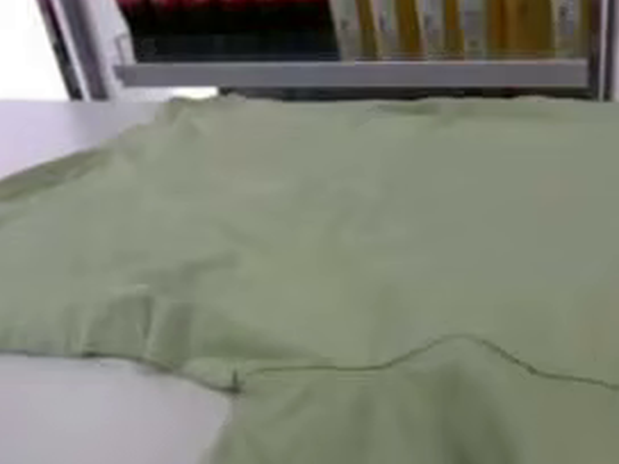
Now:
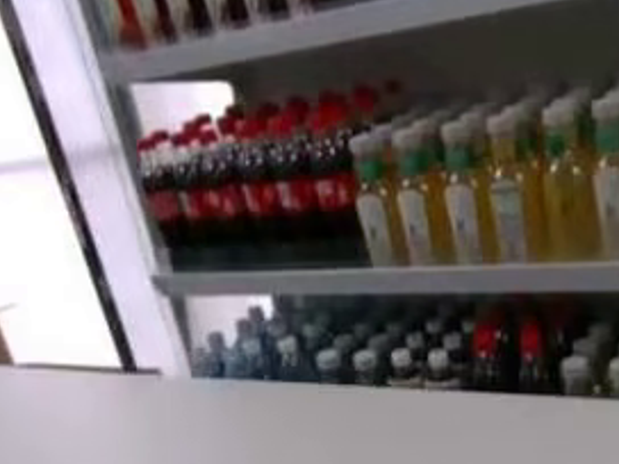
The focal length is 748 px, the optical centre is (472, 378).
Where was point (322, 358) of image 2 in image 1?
hidden
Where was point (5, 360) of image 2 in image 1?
out of view
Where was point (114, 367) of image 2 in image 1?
hidden
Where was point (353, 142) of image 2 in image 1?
out of view
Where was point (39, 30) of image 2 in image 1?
out of view
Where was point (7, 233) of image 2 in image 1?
out of view
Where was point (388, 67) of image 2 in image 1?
out of view
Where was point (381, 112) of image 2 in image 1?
out of view
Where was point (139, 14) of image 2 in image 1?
out of view
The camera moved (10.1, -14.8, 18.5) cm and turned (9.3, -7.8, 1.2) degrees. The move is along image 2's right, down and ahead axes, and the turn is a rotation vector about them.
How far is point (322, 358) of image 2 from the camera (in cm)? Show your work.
Same point in image 1: hidden, so can't triangulate
Estimated depth ~ 124.4 cm
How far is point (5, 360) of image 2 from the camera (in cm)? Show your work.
Same point in image 1: out of view, so can't triangulate
Estimated depth ~ 251.1 cm
